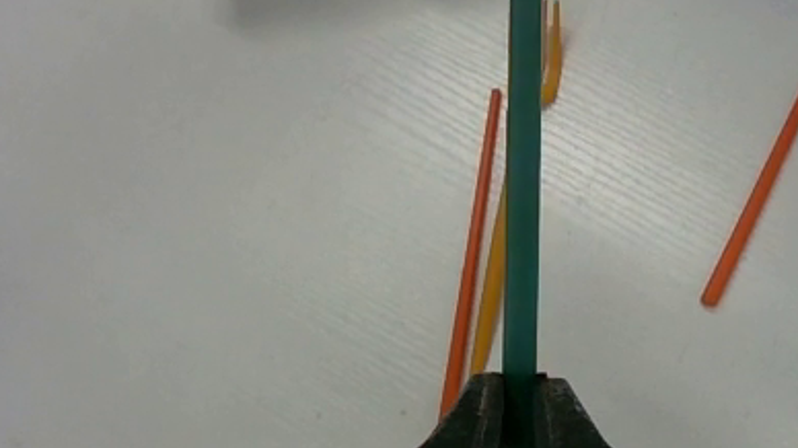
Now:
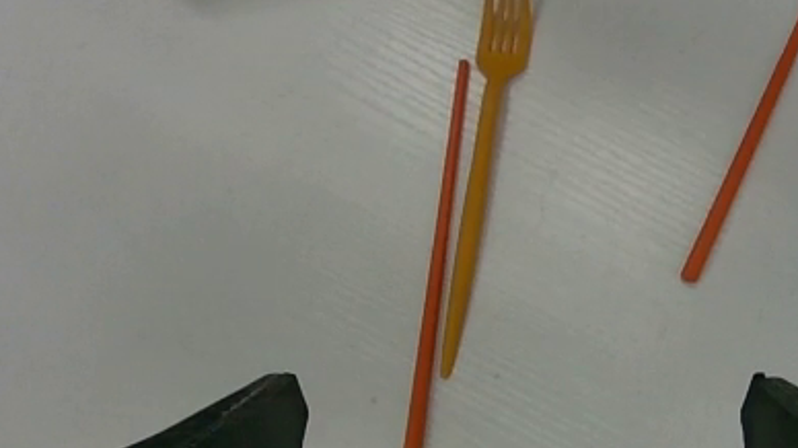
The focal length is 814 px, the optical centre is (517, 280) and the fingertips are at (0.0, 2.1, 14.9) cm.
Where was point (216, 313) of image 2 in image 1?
[255, 325]
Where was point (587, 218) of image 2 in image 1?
[611, 243]
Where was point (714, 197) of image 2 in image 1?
[733, 226]
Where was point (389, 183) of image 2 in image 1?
[422, 205]
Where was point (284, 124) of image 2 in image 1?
[323, 146]
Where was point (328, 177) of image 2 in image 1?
[363, 198]
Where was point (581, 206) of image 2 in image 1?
[605, 231]
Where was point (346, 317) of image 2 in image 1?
[379, 332]
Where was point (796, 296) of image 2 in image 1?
out of view
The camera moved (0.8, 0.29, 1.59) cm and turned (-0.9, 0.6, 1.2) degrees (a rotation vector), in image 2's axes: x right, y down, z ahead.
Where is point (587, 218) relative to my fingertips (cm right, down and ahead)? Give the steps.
Same point in image 1: (611, 243)
Lens distortion: small
Corrected for the turn = (611, 243) rotated by (0.9, -0.6, -1.2) degrees = (602, 228)
Shift in x = 602 - 587 = 15 px
Pixels from centre = 602 - 517 = 85 px
Depth = (focal length × move right - pixels from centre × move ahead) / shift = (814 × 0.8 - 85 × 1.59) / 15 = (651.2 - 135.15) / 15 = 516.05 / 15 = 34.4 cm
Right of the camera = (x - centre x) × depth / focal length = (587 - 517) × 34.4 / 814 = 3.0 cm
Down from the camera = (y - centre y) × depth / focal length = (218 - 280) × 34.4 / 814 = -2.6 cm
Offset = (right, down, depth) - fingertips = (3.0, -2.6, 34.4) - (0.0, 2.1, 14.9) = (3.0, -4.7, 19.5) cm
Between the fingers? no
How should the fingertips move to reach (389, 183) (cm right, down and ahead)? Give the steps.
Same point in image 1: (422, 205)
Lens distortion: small
Corrected for the turn = (422, 205) rotated by (0.9, -0.6, -1.2) degrees = (412, 194)
Shift in x = 412 - 389 = 23 px
Pixels from centre = 412 - 517 = -105 px
Depth = (focal length × move right - pixels from centre × move ahead) / shift = (814 × 0.8 - (-105) × 1.59) / 23 = (651.2 - (-166.95)) / 23 = 818.15 / 23 = 35.6 cm
Right of the camera = (x - centre x) × depth / focal length = (389 - 517) × 35.6 / 814 = -5.6 cm
Down from the camera = (y - centre y) × depth / focal length = (183 - 280) × 35.6 / 814 = -4.2 cm
Offset = (right, down, depth) - fingertips = (-5.6, -4.2, 35.6) - (0.0, 2.1, 14.9) = (-5.6, -6.3, 20.7) cm
Between the fingers? no
